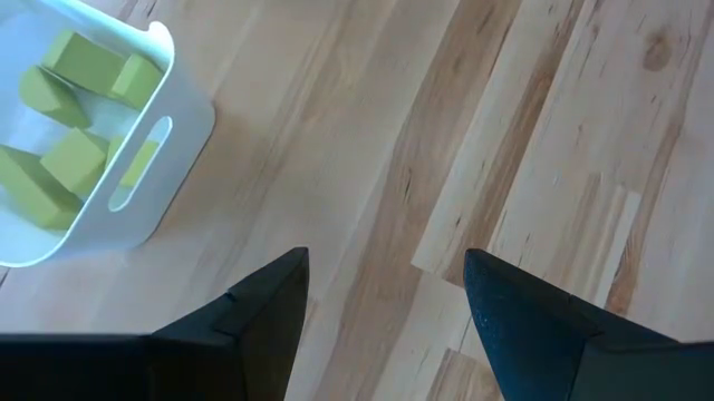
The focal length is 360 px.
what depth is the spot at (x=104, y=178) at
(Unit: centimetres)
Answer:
Maybe 16.9 centimetres.
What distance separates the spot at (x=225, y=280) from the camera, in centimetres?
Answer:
The depth is 24.5 centimetres.
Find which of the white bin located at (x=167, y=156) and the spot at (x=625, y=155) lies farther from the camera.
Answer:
I'd go with the spot at (x=625, y=155).
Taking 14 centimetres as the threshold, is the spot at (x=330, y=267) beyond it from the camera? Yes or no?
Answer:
Yes
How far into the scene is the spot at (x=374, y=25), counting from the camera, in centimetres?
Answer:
Depth: 27.3 centimetres.
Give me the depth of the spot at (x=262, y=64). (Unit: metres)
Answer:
It's about 0.267 metres away.
